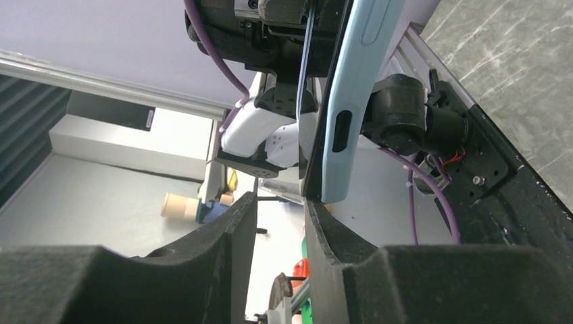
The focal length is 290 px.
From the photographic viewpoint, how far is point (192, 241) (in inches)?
3.26

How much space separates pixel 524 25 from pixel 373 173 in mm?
349

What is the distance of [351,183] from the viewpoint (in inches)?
28.00

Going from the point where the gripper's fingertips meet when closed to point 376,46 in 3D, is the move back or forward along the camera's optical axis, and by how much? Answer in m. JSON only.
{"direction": "back", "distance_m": 0.045}

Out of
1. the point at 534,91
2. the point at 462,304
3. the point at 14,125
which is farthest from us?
the point at 14,125

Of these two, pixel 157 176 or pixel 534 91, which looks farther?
pixel 157 176

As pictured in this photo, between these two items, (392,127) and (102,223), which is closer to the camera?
(392,127)

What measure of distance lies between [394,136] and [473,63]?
18.6 cm

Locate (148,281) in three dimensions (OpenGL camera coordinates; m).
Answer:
(-0.022, -0.019, -0.045)

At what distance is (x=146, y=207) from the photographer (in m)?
2.978

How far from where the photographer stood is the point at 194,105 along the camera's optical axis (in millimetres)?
672

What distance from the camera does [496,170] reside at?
0.336 meters

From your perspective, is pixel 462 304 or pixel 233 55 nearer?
pixel 462 304

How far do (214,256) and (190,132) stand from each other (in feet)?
11.599

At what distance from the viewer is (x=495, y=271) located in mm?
32

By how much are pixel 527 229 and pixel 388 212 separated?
25.0cm

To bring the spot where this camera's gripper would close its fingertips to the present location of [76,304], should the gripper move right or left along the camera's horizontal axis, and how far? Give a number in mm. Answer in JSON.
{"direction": "left", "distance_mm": 17}

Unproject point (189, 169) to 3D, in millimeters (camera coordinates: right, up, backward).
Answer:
(-1148, -95, -3287)

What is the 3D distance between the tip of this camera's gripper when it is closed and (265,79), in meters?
0.202

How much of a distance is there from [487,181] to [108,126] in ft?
11.963

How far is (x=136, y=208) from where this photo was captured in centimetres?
293.9

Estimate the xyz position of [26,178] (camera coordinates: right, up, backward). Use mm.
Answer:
(-2586, -175, -2827)

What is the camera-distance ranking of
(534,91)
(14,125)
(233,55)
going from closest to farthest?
1. (233,55)
2. (534,91)
3. (14,125)

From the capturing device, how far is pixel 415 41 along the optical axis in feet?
1.840

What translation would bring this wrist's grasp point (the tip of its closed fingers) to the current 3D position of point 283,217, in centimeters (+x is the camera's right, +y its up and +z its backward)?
(-7.7, -53.8, -274.5)

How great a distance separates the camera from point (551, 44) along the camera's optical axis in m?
0.312

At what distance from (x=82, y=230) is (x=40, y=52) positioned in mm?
2671
